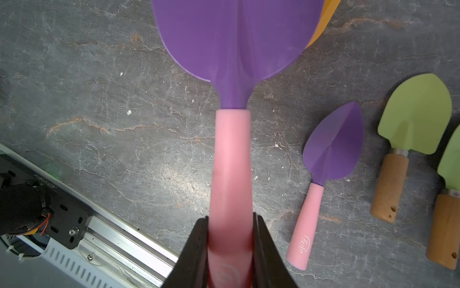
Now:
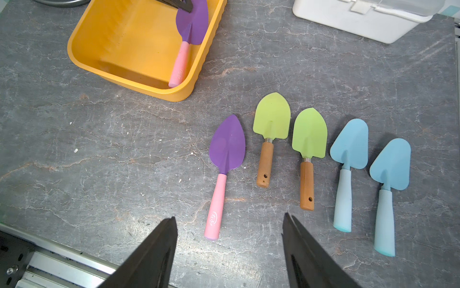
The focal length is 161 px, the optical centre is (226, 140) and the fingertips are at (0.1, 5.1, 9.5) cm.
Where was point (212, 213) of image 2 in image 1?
[303, 237]
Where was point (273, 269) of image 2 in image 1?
out of view
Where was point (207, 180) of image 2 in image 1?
[292, 186]
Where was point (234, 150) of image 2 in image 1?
[342, 155]
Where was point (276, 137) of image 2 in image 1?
[411, 148]
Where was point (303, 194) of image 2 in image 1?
[442, 244]
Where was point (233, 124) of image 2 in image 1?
[350, 117]
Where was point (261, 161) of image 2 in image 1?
[385, 182]
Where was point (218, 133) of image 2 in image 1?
[324, 127]
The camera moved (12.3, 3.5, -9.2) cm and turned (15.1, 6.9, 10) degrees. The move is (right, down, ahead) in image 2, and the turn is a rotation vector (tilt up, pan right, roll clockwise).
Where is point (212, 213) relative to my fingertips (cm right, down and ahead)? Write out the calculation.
In image 1: (303, 237)
Lens distortion: small
Corrected for the turn = (303, 237) rotated by (-15.1, -6.9, -10) degrees = (315, 281)
Disparity in x = 315 - 212 = 103 px
Pixels from centre = 315 - 226 = 89 px
Depth = (focal length * move right - pixels from centre * move ahead) / disparity = (161 * 12.3 - 89 * (-9.2)) / 103 = (1980.3 - (-818.8)) / 103 = 2799.1 / 103 = 27.2 cm
Right of the camera ≈ -2.4 cm
Down from the camera ≈ 11.5 cm
From the fingertips = (right, down, depth) - fingertips = (-2.4, 11.5, 27.2) - (0.1, 5.1, 9.5) = (-2.5, 6.4, 17.7) cm
Between the fingers? no
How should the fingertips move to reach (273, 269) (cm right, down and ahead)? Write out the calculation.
In image 1: out of view, so can't triangulate
Depth by eye ≈ 28.7 cm
Right of the camera ≈ 8.4 cm
Down from the camera ≈ 21.6 cm
From the fingertips = (right, down, depth) - fingertips = (8.4, 21.6, 28.7) - (0.1, 5.1, 9.5) = (8.3, 16.5, 19.2) cm
Between the fingers? no
